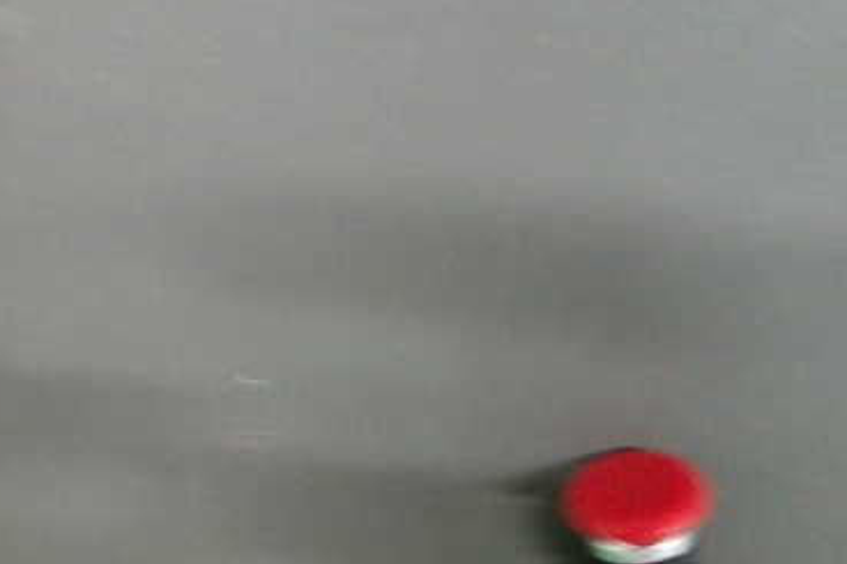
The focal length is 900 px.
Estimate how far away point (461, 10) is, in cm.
22.9
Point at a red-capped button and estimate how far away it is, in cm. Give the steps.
Pixel: (636, 496)
Edge pixels: (562, 497), (712, 497)
Size in pixels = 712 - 562 = 150 px
Actual size ≈ 4.4 cm
Distance from the camera = focal length × actual size / size in pixels = 900 × 4.4 / 150 = 26.4 cm
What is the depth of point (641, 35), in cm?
23.3
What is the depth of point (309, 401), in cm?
26.6
